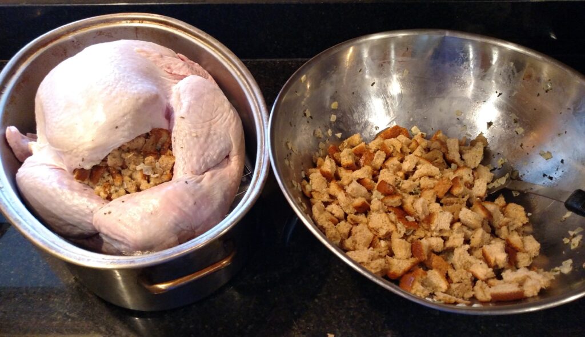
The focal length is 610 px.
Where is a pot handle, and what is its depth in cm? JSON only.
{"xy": [186, 279], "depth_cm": 70.9}
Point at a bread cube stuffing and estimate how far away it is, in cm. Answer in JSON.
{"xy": [427, 217], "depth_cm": 79.6}
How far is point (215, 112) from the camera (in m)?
0.801
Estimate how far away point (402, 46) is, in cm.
88.2
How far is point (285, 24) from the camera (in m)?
0.946
